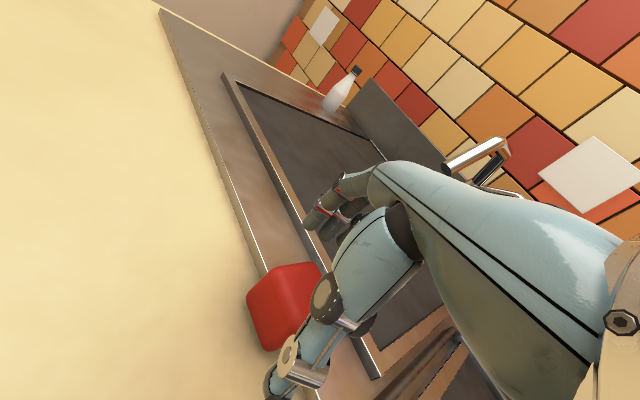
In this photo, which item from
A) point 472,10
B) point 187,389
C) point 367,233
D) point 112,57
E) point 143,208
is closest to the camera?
point 367,233

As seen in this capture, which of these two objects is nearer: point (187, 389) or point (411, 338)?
point (187, 389)

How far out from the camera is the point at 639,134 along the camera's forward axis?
533 millimetres

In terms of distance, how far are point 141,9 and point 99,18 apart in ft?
0.397

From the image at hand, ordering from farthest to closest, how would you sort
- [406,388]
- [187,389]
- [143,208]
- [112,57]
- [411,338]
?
1. [112,57]
2. [411,338]
3. [406,388]
4. [143,208]
5. [187,389]

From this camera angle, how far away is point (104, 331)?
15.3cm

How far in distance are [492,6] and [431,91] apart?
243 millimetres

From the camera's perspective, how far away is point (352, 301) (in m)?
0.110

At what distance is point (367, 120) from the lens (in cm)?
82.4

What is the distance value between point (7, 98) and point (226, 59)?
356 mm

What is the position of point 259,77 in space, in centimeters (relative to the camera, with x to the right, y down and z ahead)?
(-12.4, -25.1, 55.3)

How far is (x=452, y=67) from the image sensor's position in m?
0.771

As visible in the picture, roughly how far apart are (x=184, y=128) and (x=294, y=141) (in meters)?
0.172

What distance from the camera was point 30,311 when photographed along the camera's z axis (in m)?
0.140

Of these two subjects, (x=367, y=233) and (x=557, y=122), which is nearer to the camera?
(x=367, y=233)

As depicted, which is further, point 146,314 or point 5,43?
point 5,43

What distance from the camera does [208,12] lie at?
1.105 meters

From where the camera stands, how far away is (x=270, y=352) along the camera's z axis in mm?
206

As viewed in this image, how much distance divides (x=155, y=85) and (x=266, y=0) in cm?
110.2

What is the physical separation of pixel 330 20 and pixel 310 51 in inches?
5.44

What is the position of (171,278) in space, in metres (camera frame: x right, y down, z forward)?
(-0.107, 0.057, 0.195)

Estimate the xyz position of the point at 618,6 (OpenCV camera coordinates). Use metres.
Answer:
(0.622, -0.403, 0.562)

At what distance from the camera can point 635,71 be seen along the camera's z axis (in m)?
0.542
